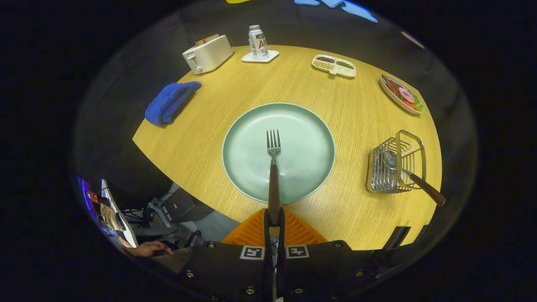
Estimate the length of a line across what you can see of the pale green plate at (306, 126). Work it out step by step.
Physical size ≈ 20.6 cm
Edges: (221, 150), (335, 155)
Apparent size = √((335 − 221)² + (155 − 150)²) = 114 px
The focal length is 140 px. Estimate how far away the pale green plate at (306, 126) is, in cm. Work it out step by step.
Distance from the camera = focal length × physical size / apparent size = 140 × 20.6 / 114 = 25.3 cm
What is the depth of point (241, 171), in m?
0.244
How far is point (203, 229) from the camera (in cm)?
89.3
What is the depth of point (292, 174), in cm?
23.5
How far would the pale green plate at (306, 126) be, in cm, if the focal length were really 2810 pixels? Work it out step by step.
Distance from the camera = focal length × physical size / apparent size = 2810 × 20.6 / 114 = 507.8 cm
